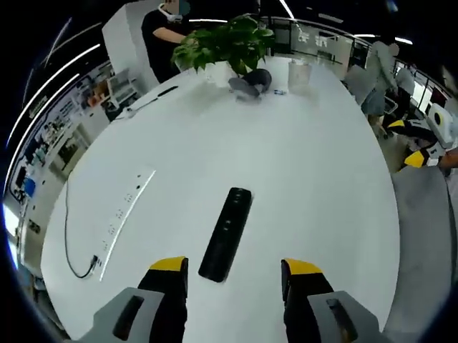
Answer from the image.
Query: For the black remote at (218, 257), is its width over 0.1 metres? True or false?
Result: False.
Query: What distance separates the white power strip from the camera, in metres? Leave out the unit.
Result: 0.301
